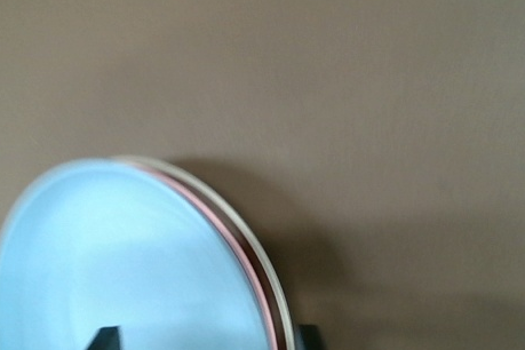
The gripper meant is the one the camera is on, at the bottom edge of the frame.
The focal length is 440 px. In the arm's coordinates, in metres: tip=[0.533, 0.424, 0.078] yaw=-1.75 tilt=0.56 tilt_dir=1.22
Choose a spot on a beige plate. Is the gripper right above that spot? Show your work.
Beige plate: pixel (271, 273)
Where the gripper would land: (270, 307)
Gap right in the image ≈ -0.003 m
Gap up in the image ≈ 0.015 m
Image right, in the arm's axes = (cos(yaw), sin(yaw)) = (cos(-1.75), sin(-1.75)) = (-0.178, -0.984)
Image up, in the arm's axes = (-sin(yaw), cos(yaw)) = (0.984, -0.178)
Move = gap right * image right + gap up * image up = -0.003 * (-0.178, -0.984) + 0.015 * (0.984, -0.178) = (0.015, 0.000) m
Goal = tip + move = (0.533, 0.424) + (0.015, 0.000) = (0.548, 0.424) m
Distance to move = sqrt(0.015^2 + 0.000^2) = 0.015 m
Lined up (within 0.02 m)? 0.015 < 0.02, so yes
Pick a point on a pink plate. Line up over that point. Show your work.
Pink plate: pixel (241, 251)
Where the gripper would land: (270, 307)
Gap right in the image ≈ -0.011 m
Gap up in the image ≈ 0.027 m
Image right, in the arm's axes = (cos(yaw), sin(yaw)) = (cos(-1.75), sin(-1.75)) = (-0.178, -0.984)
Image up, in the arm's axes = (-sin(yaw), cos(yaw)) = (0.984, -0.178)
Move = gap right * image right + gap up * image up = -0.011 * (-0.178, -0.984) + 0.027 * (0.984, -0.178) = (0.029, 0.006) m
Goal = tip + move = (0.533, 0.424) + (0.029, 0.006) = (0.562, 0.430) m
Distance to move = sqrt(0.029^2 + 0.006^2) = 0.030 m
Lined up already (within 0.02 m)? 0.030 >= 0.02, so no
